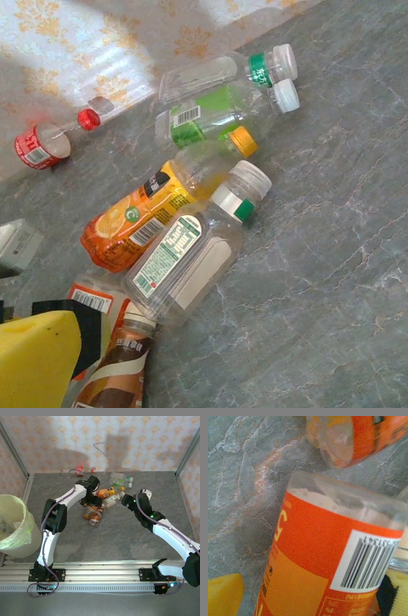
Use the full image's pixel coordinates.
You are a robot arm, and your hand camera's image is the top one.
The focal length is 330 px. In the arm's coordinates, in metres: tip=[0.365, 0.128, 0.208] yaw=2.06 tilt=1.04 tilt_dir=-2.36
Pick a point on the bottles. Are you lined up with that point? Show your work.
Bottles: at (185, 258)
Spot straight below the gripper: (358, 363)
Gap right in the image ≈ -0.118 m
Gap up in the image ≈ 0.081 m
Image right, in the arm's axes = (cos(yaw), sin(yaw)) = (cos(2.06), sin(2.06)) = (-0.470, 0.883)
Image up, in the arm's axes = (-sin(yaw), cos(yaw)) = (-0.883, -0.470)
Move = gap right × image right + gap up × image up = -0.118 × (-0.470, 0.883) + 0.081 × (-0.883, -0.470) = (-0.016, -0.142) m
Goal = tip + move = (0.365, 0.128) + (-0.016, -0.142) = (0.349, -0.014) m
Distance to move = √((-0.016)² + (-0.142)²) = 0.143 m
Lined up (within 0.02 m)? 0.143 ≥ 0.02, so no
